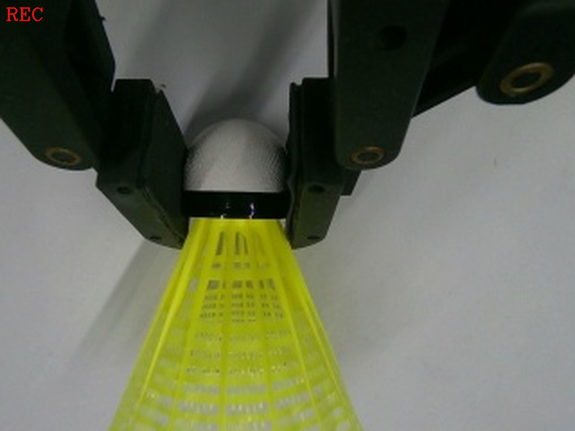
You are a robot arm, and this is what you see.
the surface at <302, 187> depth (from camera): 7 cm
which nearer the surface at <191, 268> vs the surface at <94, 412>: the surface at <191, 268>
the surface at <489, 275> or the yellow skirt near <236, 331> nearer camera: the yellow skirt near <236, 331>
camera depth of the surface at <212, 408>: 7 cm
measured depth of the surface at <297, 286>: 8 cm
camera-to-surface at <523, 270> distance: 13 cm
